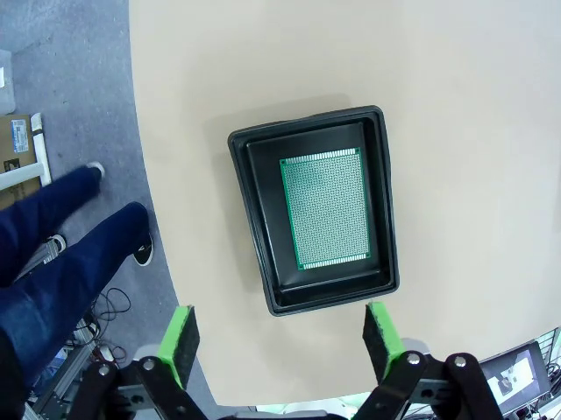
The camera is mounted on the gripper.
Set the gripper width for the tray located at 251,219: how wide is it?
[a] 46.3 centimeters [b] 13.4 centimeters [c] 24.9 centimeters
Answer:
b
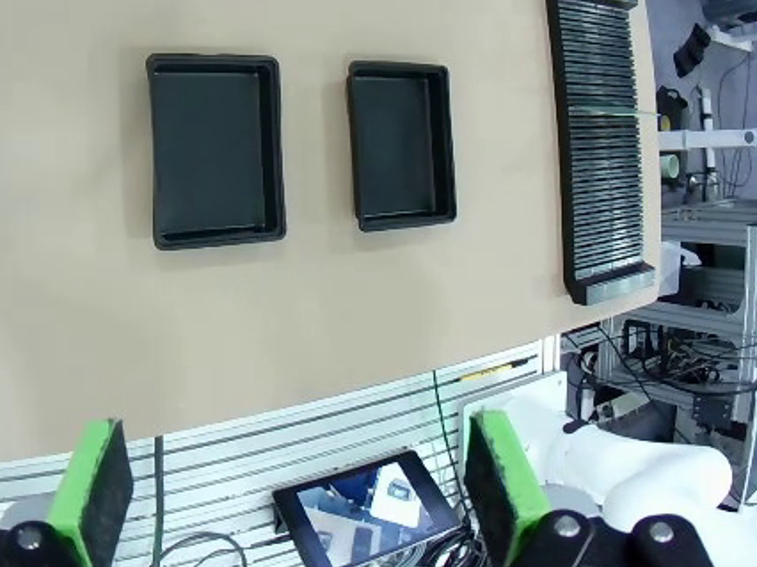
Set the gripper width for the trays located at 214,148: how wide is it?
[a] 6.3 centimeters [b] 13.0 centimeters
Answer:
b
